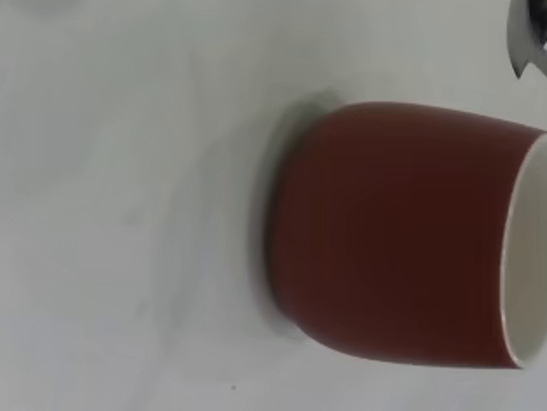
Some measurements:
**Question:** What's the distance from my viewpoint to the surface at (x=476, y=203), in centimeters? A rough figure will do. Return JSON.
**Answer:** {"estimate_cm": 33}

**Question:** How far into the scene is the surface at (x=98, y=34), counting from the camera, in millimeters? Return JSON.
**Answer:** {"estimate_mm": 295}

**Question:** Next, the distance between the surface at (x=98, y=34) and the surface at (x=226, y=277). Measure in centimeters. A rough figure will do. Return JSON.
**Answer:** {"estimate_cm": 10}

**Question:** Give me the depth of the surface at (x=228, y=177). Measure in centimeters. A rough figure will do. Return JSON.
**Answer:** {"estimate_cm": 36}

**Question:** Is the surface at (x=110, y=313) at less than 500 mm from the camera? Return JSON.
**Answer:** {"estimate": true}

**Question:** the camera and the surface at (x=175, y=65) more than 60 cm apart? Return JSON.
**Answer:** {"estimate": false}

